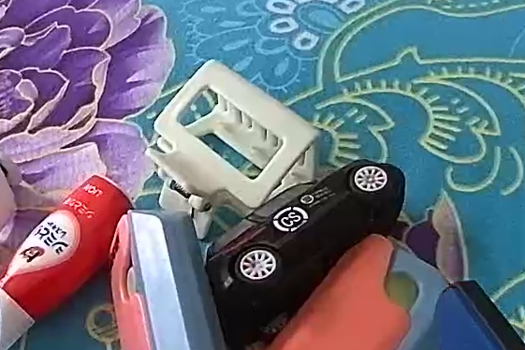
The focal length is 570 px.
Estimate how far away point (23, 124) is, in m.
0.24
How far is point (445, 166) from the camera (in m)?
0.20
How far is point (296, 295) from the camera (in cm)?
15.7
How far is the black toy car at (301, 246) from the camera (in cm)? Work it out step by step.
Actual size ≈ 2.8 cm
Edge pixels: (263, 205), (326, 273)
Size in pixels = √((326 - 263)² + (273 - 205)²) = 93 px
Distance = focal length · actual size / size in pixels = 570 · 2.8 / 93 = 17.2 cm
